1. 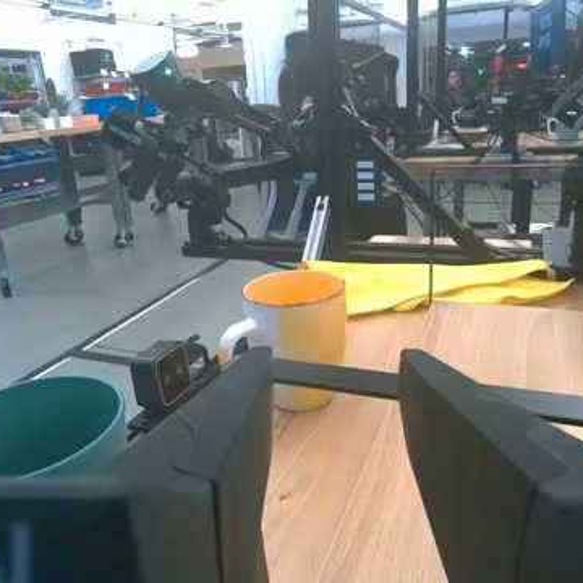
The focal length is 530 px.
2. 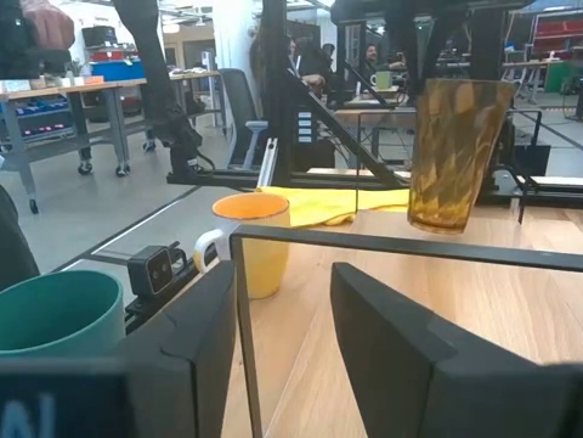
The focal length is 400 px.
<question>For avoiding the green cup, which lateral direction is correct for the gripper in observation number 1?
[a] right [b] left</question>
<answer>[a]</answer>
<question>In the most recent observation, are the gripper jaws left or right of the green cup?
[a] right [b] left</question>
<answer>[a]</answer>
